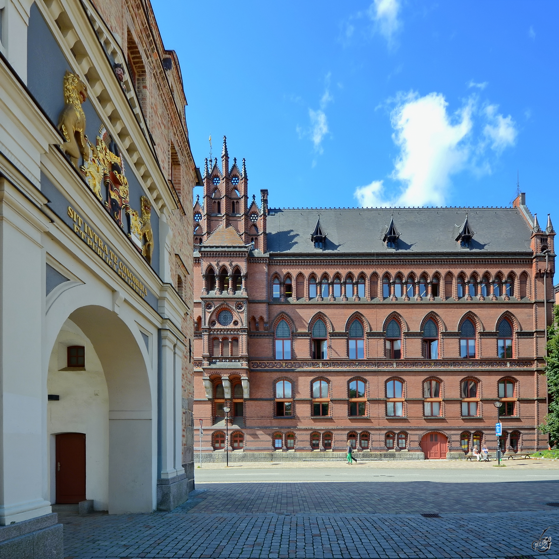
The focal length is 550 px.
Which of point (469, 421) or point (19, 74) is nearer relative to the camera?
point (19, 74)

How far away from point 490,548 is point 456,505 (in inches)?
236

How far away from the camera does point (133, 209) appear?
12.8 metres

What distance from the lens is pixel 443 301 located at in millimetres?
41781

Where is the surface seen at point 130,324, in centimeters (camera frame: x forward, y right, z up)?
(1230, -331, -101)

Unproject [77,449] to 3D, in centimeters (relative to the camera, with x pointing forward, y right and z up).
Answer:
(1435, -524, -440)

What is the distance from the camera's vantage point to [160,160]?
1645 centimetres

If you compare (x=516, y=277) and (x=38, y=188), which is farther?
(x=516, y=277)

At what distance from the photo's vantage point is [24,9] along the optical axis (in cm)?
688

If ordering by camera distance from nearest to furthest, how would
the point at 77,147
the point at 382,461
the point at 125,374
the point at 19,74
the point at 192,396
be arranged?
the point at 19,74, the point at 77,147, the point at 125,374, the point at 192,396, the point at 382,461

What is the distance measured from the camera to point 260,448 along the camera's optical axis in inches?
1566

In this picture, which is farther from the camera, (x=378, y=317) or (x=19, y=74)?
(x=378, y=317)

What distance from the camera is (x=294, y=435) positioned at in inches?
1598

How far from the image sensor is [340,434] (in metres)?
40.5

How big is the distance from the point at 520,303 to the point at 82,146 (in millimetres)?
39400

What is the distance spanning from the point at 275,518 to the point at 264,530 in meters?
1.60

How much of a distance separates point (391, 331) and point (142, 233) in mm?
31186

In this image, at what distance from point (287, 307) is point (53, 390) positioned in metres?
28.2

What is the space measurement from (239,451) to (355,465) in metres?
8.72

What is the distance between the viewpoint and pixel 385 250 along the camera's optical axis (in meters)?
43.0

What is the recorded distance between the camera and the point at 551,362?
4066 cm

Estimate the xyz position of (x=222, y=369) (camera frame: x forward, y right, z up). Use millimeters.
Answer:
(39750, -4099, -6442)

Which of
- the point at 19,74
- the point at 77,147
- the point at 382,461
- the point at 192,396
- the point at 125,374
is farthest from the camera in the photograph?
the point at 382,461
